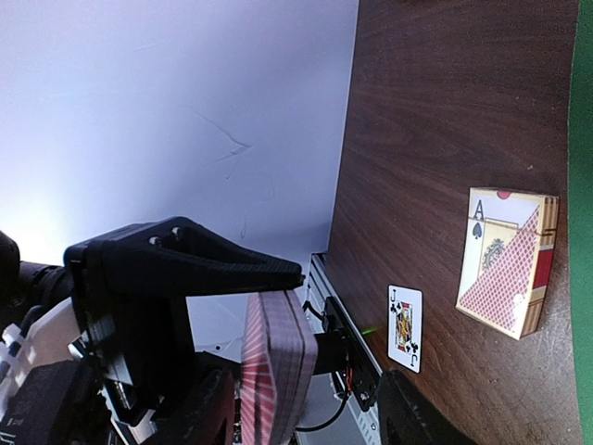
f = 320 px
required lateral move for the card seen at [404, 342]: right
the card seen at [404, 342] ahead of fingertips along the approach axis (mm): 172
